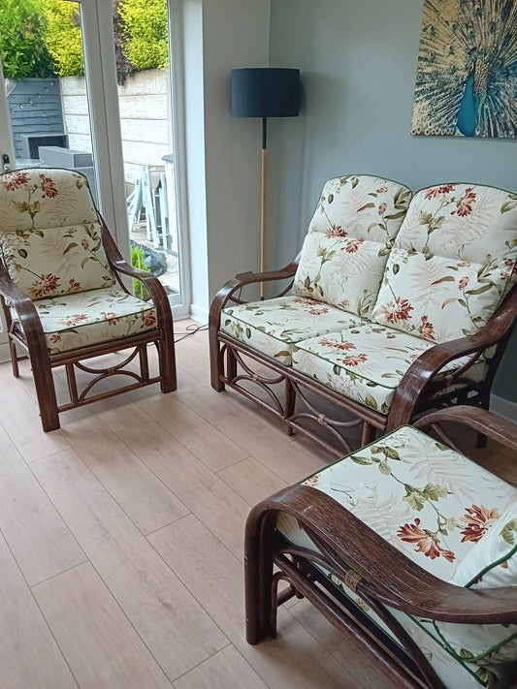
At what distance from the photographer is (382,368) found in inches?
79.6

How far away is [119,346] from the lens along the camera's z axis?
2.58 metres

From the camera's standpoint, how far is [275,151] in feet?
11.5

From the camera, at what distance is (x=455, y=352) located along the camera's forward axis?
6.22ft

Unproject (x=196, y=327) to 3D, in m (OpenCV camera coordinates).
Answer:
(-0.42, -0.12, 3.72)

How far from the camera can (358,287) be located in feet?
8.36

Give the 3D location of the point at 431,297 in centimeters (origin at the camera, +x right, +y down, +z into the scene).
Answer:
(71, -19, 225)

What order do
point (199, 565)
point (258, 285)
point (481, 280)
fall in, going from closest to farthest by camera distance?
point (199, 565), point (481, 280), point (258, 285)

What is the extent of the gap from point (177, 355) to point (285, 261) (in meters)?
0.99

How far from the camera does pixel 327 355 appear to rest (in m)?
2.15

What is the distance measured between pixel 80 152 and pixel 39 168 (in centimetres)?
29

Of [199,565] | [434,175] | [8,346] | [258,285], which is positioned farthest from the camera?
[258,285]

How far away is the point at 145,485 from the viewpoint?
2.14 m

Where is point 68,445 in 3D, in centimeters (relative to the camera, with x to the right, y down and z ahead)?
(-83, 44, 239)

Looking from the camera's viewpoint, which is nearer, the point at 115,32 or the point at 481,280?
the point at 481,280

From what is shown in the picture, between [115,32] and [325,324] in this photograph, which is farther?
[115,32]

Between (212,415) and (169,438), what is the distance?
277 millimetres

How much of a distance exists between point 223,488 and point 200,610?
0.55 m

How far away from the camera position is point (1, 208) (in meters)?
2.69

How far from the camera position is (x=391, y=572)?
1050 mm

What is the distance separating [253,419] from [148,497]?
711 mm

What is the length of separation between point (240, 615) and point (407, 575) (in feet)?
2.41

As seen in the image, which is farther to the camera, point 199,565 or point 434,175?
point 434,175
